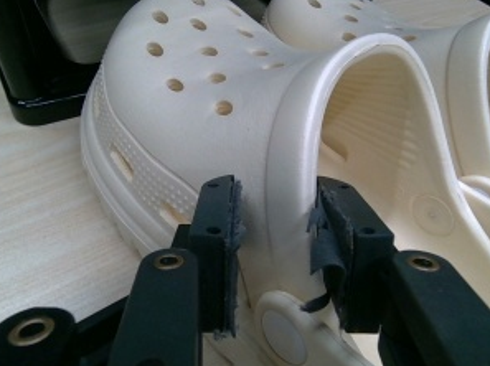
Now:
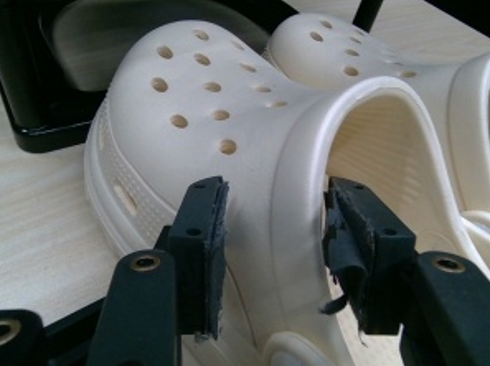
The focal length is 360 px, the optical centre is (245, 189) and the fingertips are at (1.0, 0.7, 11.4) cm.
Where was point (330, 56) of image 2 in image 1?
[329, 23]
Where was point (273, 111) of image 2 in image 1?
[269, 72]
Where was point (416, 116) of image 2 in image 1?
[415, 76]
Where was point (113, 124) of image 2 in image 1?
[108, 89]
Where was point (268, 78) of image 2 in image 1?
[265, 43]
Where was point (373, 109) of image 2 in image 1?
[371, 70]
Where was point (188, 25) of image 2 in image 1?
out of view
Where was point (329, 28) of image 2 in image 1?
out of view
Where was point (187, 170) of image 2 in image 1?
[183, 131]
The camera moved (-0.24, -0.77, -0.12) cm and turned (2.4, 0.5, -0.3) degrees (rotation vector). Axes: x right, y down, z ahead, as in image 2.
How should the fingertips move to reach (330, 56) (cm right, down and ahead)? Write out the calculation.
Match in image 1: (329, 23)
Lens distortion: small, but there's too little parallax to triangulate reliably
Depth by eye ≈ 19.1 cm
Right of the camera = (x − centre x) × depth ÷ focal length = (330 − 245) × 19.1 ÷ 360 = 4.5 cm
Down from the camera = (y − centre y) × depth ÷ focal length = (56 − 189) × 19.1 ÷ 360 = -7.1 cm
From the fingertips = (right, down, depth) − fingertips = (4.5, -7.1, 19.1) − (1.0, 0.7, 11.4) = (3.5, -7.8, 7.7) cm
Would the fingertips close on that exact spot? no
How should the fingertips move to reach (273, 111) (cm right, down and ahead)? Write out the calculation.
Match in image 1: (269, 72)
Lens distortion: small
With the camera's turn undone = (269, 72) rotated by (-2.4, -0.5, 0.3) degrees = (266, 89)
Parallax in y = 89 − 111 = -22 px
Pixels from centre = 89 − 189 = -100 px
Depth = (focal length × move down − pixels from centre × move ahead) ÷ parallax = (360 × (-0.77) − (-100) × (-0.12)) ÷ (-22) = (-277.2 − 12) ÷ (-22) = -289.2 ÷ (-22) = 13.1 cm
Right of the camera = (x − centre x) × depth ÷ focal length = (273 − 245) × 13.1 ÷ 360 = 1.0 cm
Down from the camera = (y − centre y) × depth ÷ focal length = (111 − 189) × 13.1 ÷ 360 = -2.8 cm
From the fingertips = (right, down, depth) − fingertips = (1.0, -2.8, 13.1) − (1.0, 0.7, 11.4) = (0.0, -3.5, 1.7) cm
Would the fingertips close on that exact spot? no
